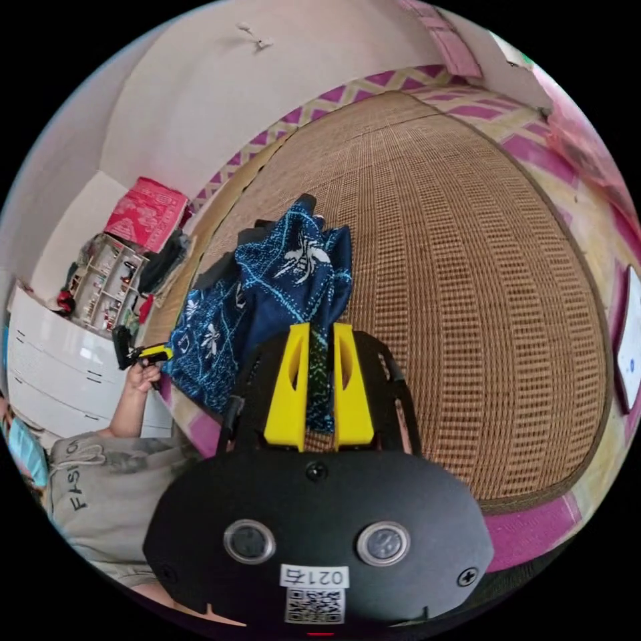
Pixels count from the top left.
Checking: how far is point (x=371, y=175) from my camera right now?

0.237 m.

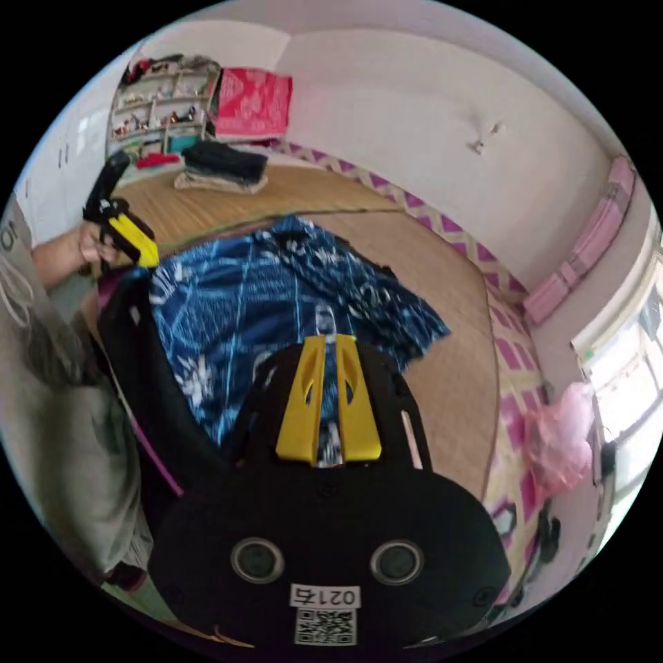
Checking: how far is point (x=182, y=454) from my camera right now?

0.192 m.

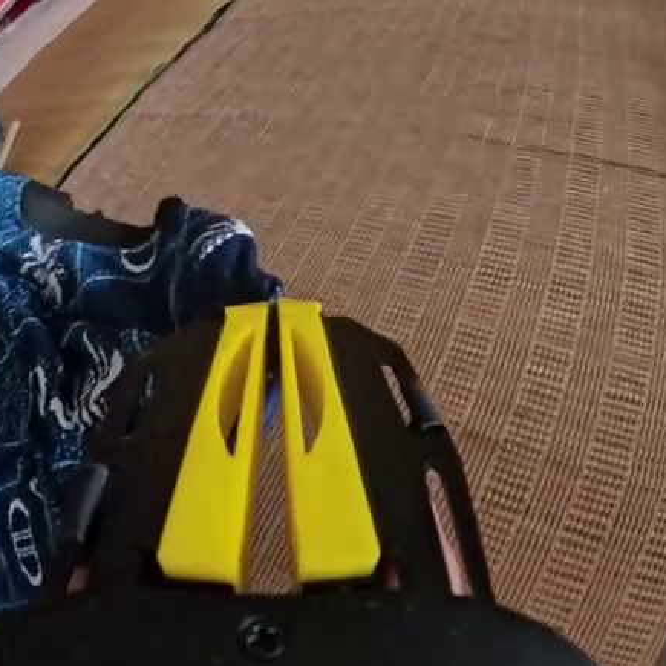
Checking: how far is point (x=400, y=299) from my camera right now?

0.291 m.

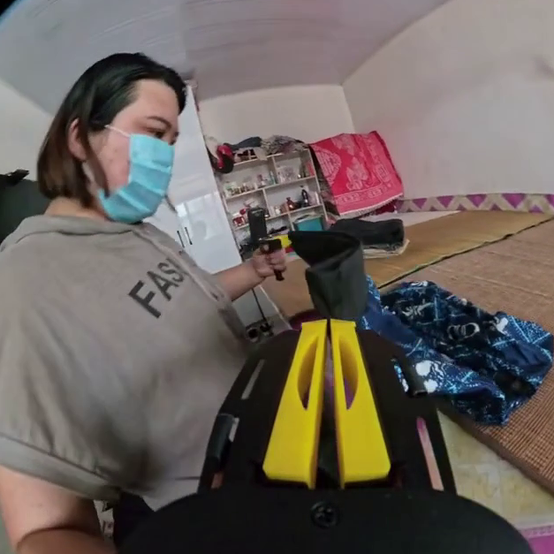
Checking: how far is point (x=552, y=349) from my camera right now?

0.229 m.

